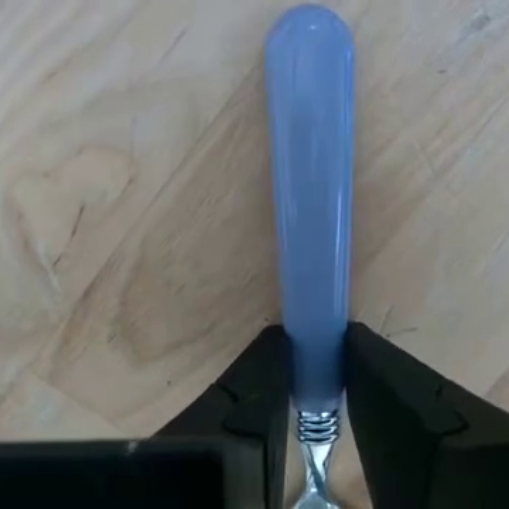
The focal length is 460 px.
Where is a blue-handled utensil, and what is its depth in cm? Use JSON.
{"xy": [308, 184], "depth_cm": 8.5}
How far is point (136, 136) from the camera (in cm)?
8.8
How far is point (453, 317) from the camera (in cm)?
10.0
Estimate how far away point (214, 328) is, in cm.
9.9
